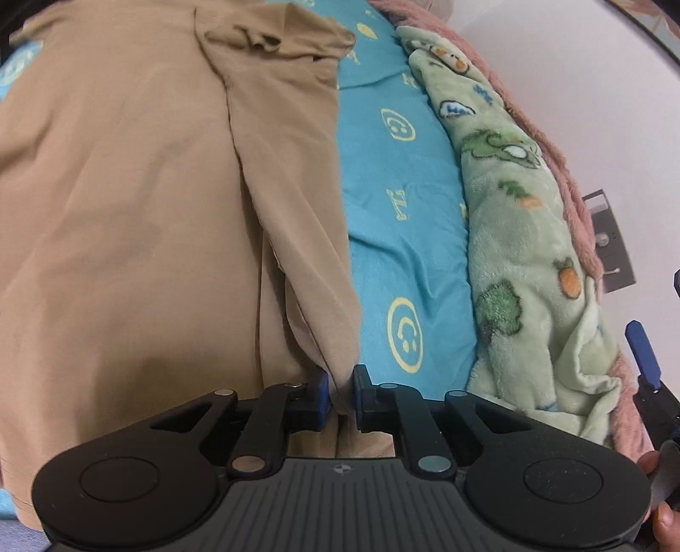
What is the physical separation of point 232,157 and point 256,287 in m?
0.10

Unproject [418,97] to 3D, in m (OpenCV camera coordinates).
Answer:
(0.156, -0.410, 0.549)

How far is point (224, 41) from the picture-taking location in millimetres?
239

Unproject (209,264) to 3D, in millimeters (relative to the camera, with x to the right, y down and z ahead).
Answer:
(-81, -19, 180)

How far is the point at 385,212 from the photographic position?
350 mm

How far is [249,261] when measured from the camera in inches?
7.77

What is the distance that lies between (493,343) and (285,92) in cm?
36.7

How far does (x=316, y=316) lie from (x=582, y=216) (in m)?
0.62

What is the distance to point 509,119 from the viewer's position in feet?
1.93

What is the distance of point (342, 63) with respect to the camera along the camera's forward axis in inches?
16.05

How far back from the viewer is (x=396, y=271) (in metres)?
0.32

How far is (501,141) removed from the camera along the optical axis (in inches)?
19.52

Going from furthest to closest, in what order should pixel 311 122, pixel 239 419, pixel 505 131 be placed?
pixel 505 131 → pixel 311 122 → pixel 239 419

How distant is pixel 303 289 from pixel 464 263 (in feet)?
1.11

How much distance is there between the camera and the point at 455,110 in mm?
541

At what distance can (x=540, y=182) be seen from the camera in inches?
16.77

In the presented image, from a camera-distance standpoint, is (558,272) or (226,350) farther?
(558,272)

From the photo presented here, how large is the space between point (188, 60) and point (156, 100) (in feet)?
0.26

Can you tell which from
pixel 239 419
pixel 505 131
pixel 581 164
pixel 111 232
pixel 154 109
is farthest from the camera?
pixel 581 164

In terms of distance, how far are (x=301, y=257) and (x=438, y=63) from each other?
70.1 centimetres

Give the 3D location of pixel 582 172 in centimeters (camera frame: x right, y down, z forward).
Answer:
(63.6, -33.0, 61.3)

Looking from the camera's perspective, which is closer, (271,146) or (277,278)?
(277,278)

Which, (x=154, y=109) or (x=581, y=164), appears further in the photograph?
(x=581, y=164)
